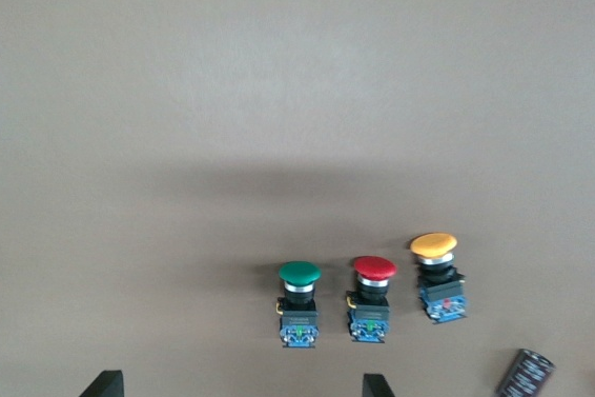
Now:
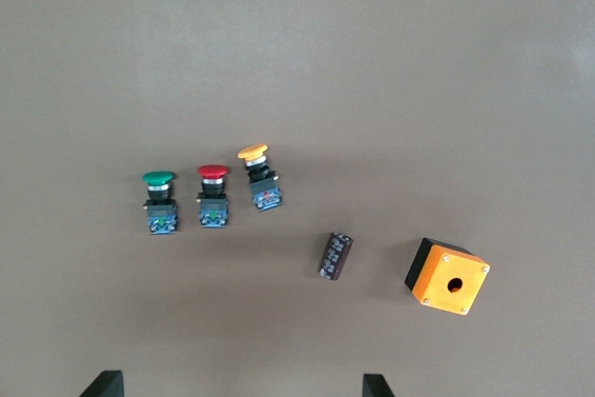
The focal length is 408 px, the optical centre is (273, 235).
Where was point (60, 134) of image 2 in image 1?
[172, 210]
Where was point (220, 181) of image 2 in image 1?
[384, 283]
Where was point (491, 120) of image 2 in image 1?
out of view
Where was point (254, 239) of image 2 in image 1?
[413, 353]
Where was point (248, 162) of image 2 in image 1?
[427, 259]
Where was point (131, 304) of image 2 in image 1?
out of view
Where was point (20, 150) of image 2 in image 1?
[119, 228]
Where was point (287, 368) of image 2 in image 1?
out of view
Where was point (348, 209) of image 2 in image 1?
[545, 319]
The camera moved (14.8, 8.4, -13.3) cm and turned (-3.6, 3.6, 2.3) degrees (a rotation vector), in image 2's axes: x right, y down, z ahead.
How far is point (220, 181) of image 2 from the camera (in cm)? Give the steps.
Same point in image 1: (384, 283)
Lens distortion: small
With the camera's turn undone = (384, 283) rotated by (3.6, -3.6, -2.3) degrees = (358, 253)
Disparity in x = 358 − 220 = 138 px
Pixels from centre = 358 − 273 = 85 px
Depth = (focal length × move right − pixels from centre × move ahead) / disparity = (408 × 14.8 − 85 × (-13.3)) / 138 = (6038.4 − (-1130.5)) / 138 = 7168.9 / 138 = 51.9 cm
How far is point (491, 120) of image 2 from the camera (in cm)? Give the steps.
Same point in image 1: out of view, so can't triangulate
Depth by eye ≈ 53.4 cm
